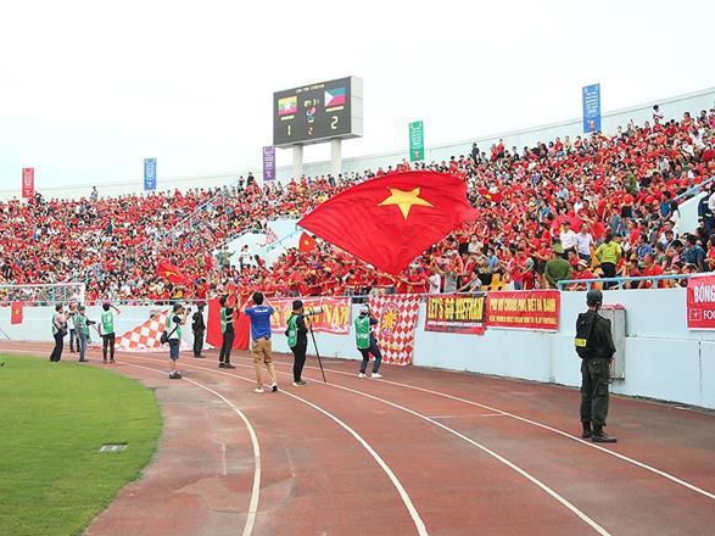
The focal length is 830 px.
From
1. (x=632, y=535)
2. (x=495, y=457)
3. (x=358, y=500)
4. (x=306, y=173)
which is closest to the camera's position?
(x=632, y=535)

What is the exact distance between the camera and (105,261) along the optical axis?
47897mm

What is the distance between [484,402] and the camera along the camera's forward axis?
53.4 feet

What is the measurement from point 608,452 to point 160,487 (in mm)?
5752

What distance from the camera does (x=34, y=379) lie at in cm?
2118

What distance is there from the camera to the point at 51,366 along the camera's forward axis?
2599 cm

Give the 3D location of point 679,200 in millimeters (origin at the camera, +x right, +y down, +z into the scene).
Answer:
(8047, -1706, 21095)

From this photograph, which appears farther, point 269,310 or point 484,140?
point 484,140

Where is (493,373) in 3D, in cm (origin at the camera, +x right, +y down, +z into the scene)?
(347, 268, 2138)

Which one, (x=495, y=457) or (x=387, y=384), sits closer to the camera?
(x=495, y=457)

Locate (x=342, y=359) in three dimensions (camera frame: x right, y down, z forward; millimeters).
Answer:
(-510, 3085, 27905)

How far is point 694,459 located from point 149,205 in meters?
46.9

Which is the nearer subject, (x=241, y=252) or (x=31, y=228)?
(x=241, y=252)

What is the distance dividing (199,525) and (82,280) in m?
41.8

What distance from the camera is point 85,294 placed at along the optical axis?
1693 inches

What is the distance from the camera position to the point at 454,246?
27390 millimetres

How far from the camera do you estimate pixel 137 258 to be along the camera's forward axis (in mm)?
46374

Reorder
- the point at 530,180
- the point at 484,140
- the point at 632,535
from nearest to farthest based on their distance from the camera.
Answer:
the point at 632,535, the point at 530,180, the point at 484,140

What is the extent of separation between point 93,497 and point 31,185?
53909 millimetres

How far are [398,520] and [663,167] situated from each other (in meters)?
19.5

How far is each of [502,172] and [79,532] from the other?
3049cm

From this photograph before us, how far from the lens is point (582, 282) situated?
1830cm

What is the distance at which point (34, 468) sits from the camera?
388 inches
